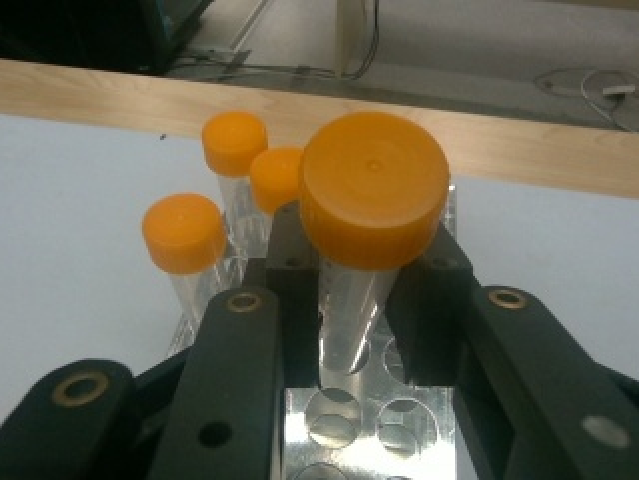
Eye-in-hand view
(1) With pixel rows counted downward from the top edge, which has the larger row number, the cap located at (232, 131) or the orange-capped tube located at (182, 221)?
Solution: the orange-capped tube
(2) Which image half, left or right, should the arm drop a lid in so it is on the other side from the orange-capped tube?
Solution: right
(3) If detections are sorted by top-left-origin y in ascending order, which comes first, the orange-capped tube or the cap located at (232, 131)?
Solution: the cap
